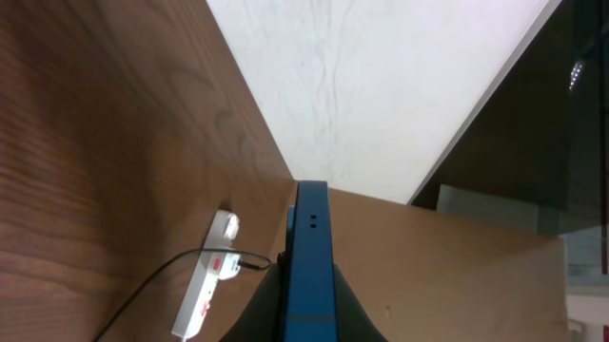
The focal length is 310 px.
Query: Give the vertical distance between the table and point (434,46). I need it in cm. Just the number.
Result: 28.1
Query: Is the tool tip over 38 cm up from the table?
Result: nope
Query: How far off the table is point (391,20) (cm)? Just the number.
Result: 22.9
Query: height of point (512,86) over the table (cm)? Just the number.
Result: 41.5
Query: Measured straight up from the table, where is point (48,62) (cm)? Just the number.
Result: 0.0
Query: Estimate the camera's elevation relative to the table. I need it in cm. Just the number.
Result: 24.5
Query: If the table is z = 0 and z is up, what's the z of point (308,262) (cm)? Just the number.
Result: 23.5
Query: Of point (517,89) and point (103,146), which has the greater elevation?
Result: point (517,89)
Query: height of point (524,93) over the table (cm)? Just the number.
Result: 43.8
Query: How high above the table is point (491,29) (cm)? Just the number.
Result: 32.9
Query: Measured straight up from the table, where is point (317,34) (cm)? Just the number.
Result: 14.2
